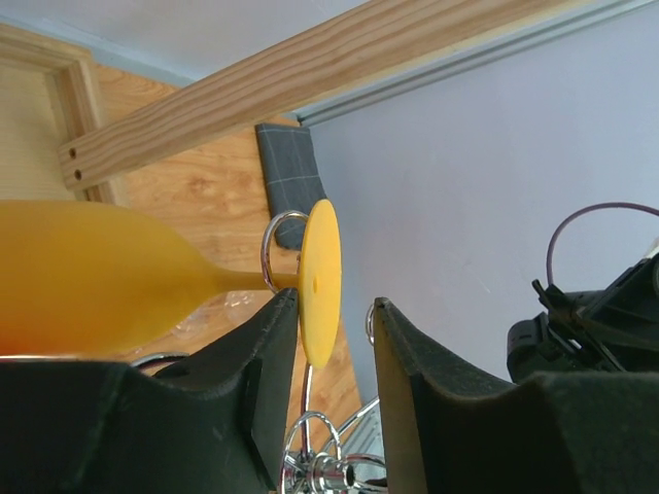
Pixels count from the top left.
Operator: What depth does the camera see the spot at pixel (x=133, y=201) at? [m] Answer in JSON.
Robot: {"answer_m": 0.501}
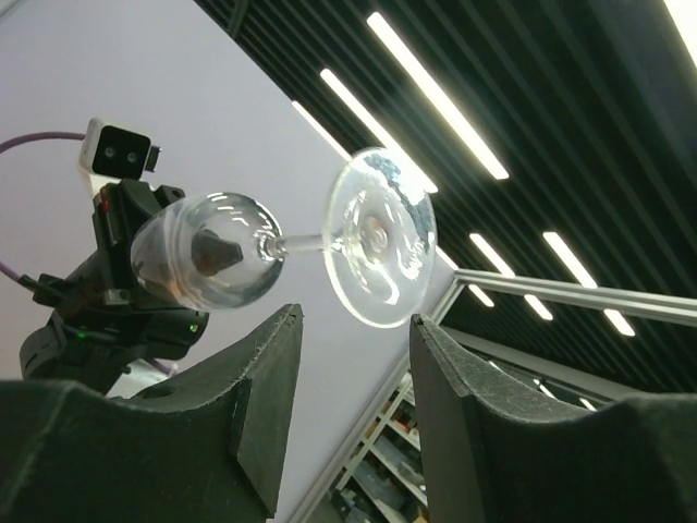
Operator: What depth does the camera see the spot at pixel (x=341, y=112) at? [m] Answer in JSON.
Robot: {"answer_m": 3.349}
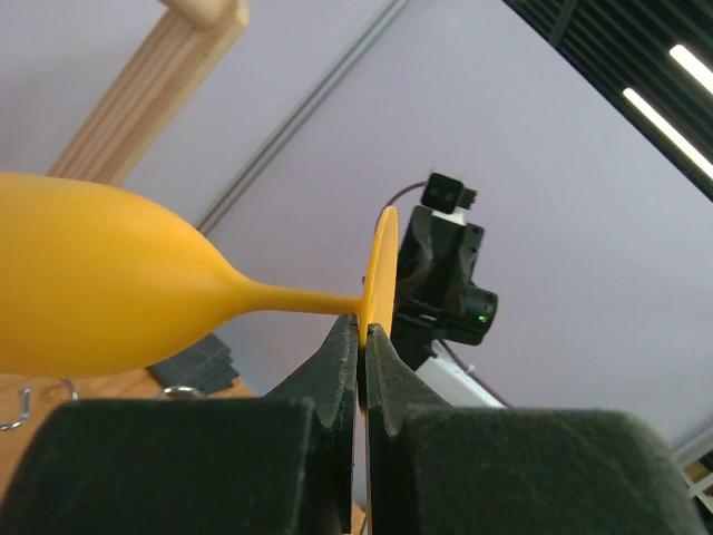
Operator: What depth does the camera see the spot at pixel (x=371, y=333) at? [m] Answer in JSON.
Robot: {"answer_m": 0.124}
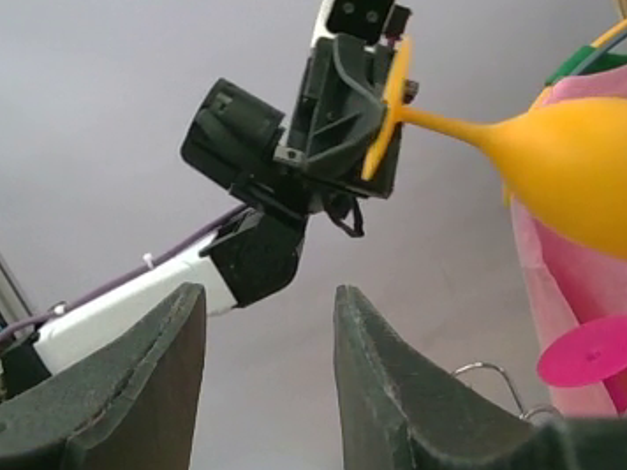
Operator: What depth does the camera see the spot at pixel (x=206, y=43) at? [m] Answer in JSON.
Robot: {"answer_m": 0.800}
